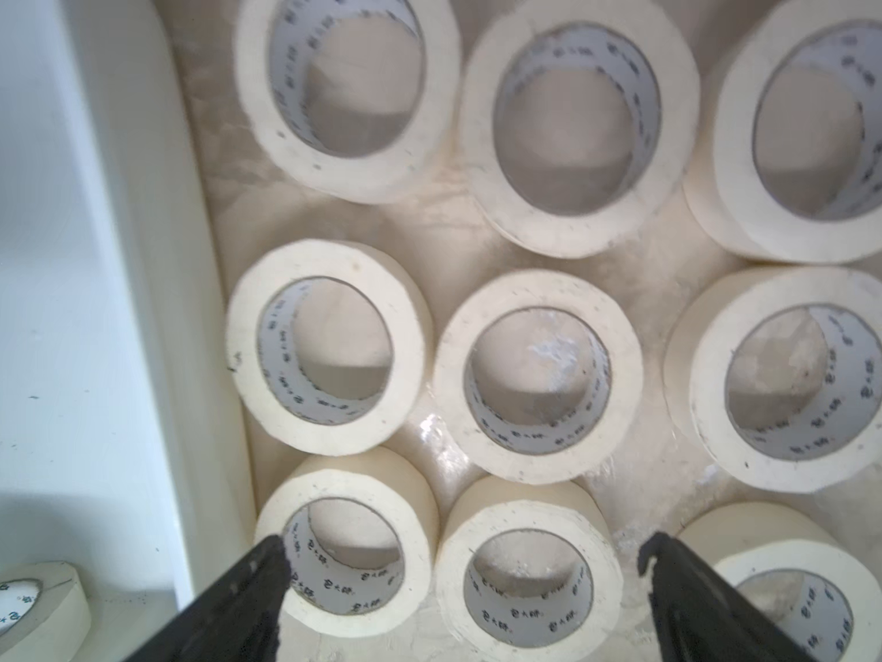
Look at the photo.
TCP lateral offset to the masking tape roll @ 322,424 (centimeters; use signs: + is left)	9
jaw tips to the masking tape roll @ 322,424 forward along the approach axis (centimeters)	12
the removed roll @ 795,455 sideways correction (centimeters; positive means left)	-18
fingertip approach distance the removed roll @ 795,455 (centimeters)	11
